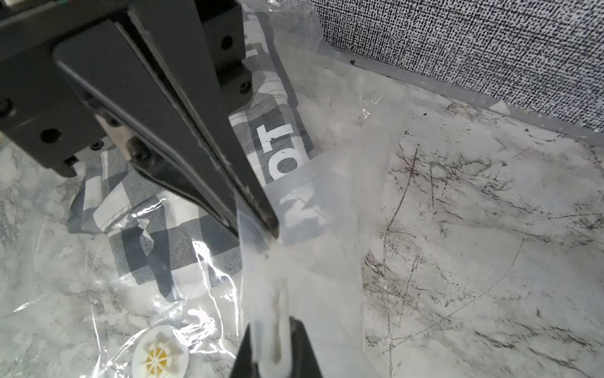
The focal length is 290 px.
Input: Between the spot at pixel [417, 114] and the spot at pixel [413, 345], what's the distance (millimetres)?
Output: A straight line from the spot at pixel [417, 114] to the spot at pixel [413, 345] would be 235 millimetres long.
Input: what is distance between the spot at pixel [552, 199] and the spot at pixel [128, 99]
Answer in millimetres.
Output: The estimated distance from the spot at pixel [128, 99] to the spot at pixel [552, 199] is 385 millimetres.
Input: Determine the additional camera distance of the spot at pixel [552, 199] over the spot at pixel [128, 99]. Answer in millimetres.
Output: The difference in camera distance, the spot at pixel [552, 199] minus the spot at pixel [128, 99], is 237 millimetres.
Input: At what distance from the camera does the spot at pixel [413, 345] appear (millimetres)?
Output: The distance between the camera and the spot at pixel [413, 345] comes out to 274 millimetres.
